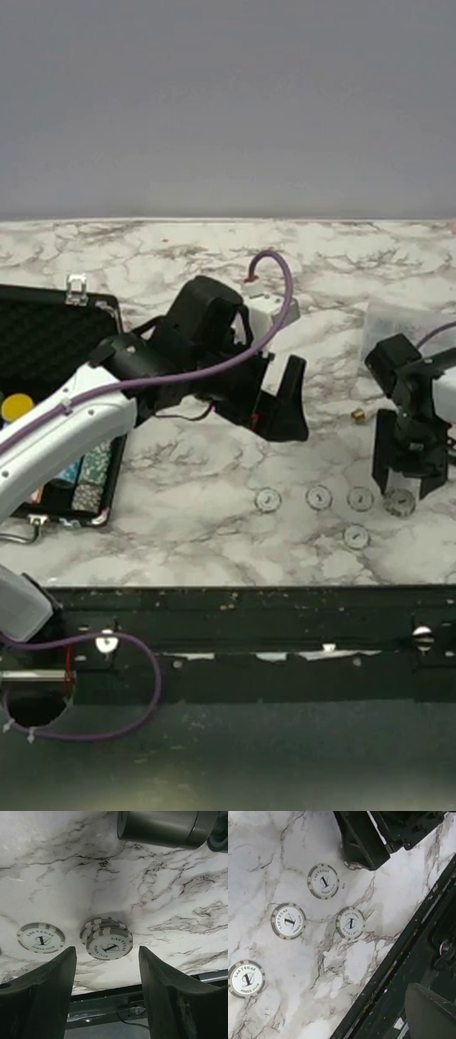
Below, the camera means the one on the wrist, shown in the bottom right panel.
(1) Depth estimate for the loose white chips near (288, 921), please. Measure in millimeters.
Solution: approximately 340 mm
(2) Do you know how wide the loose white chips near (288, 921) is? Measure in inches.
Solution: approximately 1.5 in
